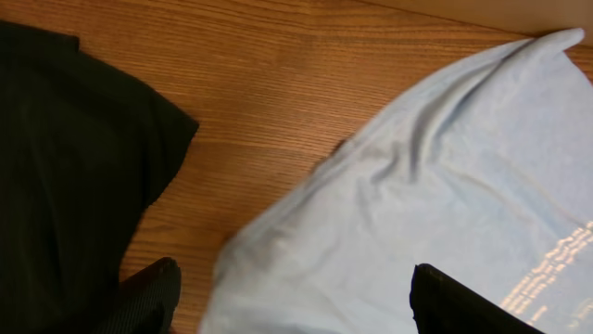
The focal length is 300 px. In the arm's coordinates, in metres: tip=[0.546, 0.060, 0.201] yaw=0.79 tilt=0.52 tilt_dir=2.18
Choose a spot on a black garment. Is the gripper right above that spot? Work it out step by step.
Black garment: pixel (95, 134)
Where the gripper would land: (275, 212)
Gap right in the picture ≈ -0.167 m
Gap up in the picture ≈ 0.071 m
Picture right, in the arm's axes = (cos(yaw), sin(yaw)) = (cos(0.79), sin(0.79)) = (0.704, 0.710)
Picture up, in the arm's axes = (-sin(yaw), cos(yaw)) = (-0.710, 0.704)
Move = gap right * picture right + gap up * picture up = -0.167 * (0.704, 0.710) + 0.071 * (-0.710, 0.704) = (-0.168, -0.069) m
Goal = tip + move = (0.546, 0.060) + (-0.168, -0.069) = (0.378, -0.009) m
Distance to move = sqrt((-0.168)^2 + (-0.069)^2) = 0.182 m
Lined up (within 0.02 m)? 0.182 >= 0.02, so no
